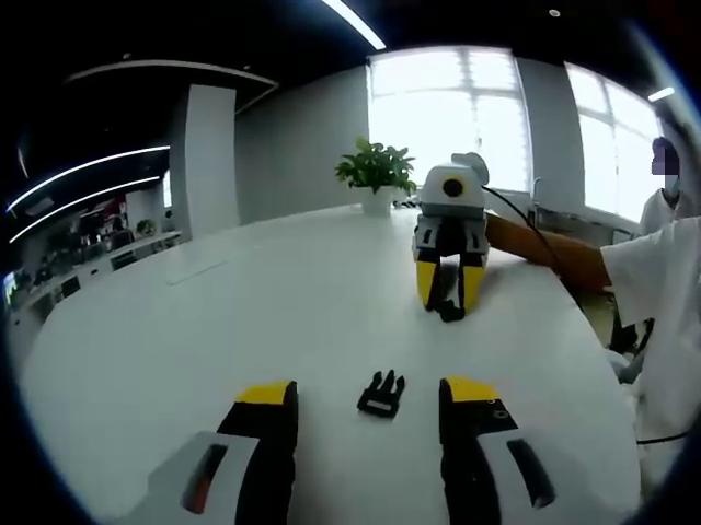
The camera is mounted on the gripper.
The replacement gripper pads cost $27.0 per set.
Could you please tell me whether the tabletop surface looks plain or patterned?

Plain

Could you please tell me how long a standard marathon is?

A standard marathon is about 42.195 kilometres long.

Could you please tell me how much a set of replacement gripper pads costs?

$27.0 per set

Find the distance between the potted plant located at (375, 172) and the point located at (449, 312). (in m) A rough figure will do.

0.9

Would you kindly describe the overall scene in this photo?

A gripper with black and yellow fingers is held over a large white table with a black plastic buckle piece on it. Another gripper is being held by a person in a white top on the right, near a potted plant. The room has bright windows, pale walls and a dark ceiling with strip lights.

